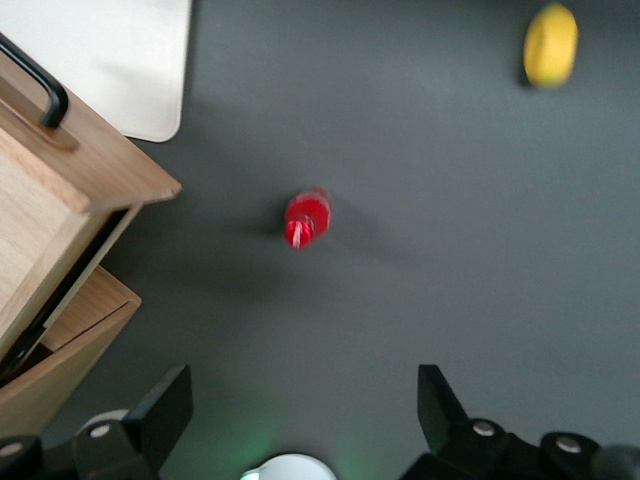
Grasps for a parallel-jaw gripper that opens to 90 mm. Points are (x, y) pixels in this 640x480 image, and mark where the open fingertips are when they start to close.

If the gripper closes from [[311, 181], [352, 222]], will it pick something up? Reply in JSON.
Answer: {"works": false, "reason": "misses"}

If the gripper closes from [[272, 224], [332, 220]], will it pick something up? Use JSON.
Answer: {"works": true}

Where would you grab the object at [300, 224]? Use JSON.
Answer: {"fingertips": [[270, 224], [334, 222]]}

